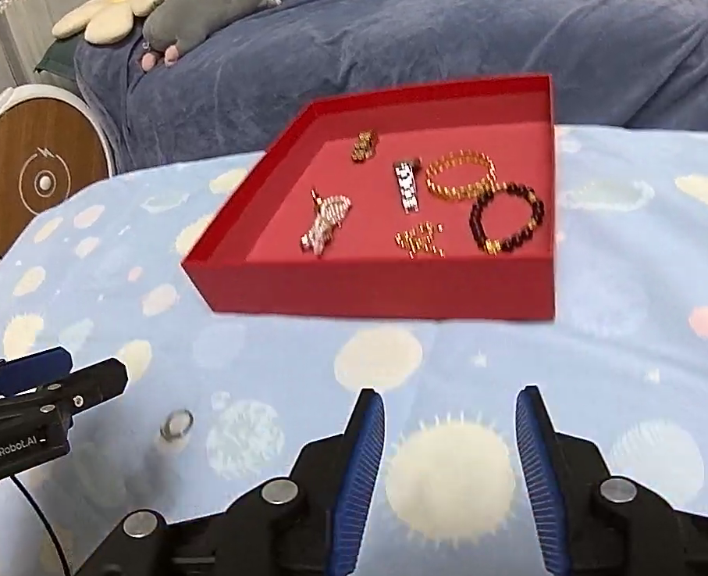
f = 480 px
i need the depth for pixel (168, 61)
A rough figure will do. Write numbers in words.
One hundred ten centimetres
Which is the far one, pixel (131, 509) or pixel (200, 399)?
Pixel (200, 399)
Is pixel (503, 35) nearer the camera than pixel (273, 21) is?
Yep
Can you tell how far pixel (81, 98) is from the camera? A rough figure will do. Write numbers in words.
One hundred fourteen centimetres
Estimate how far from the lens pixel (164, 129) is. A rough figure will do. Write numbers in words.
One hundred thirteen centimetres
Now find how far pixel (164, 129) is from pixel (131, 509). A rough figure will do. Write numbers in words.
One hundred ten centimetres
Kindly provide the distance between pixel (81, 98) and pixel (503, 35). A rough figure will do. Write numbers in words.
One hundred thirteen centimetres
